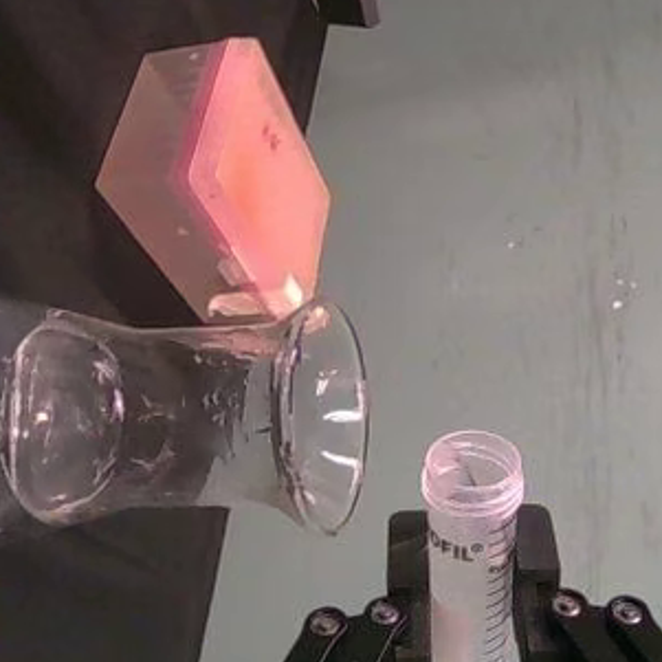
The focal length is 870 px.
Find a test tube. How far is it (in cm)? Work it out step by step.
Position in the image: (473, 484)
Edges: (429, 571), (511, 571)
Apparent size = 511 − 429 = 82 px
True size ≈ 1.4 cm
Depth = focal length × true size ÷ apparent size = 870 × 1.4 ÷ 82 = 14.9 cm
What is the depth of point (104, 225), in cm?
35.5
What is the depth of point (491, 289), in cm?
88.9
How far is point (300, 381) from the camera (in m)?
0.16
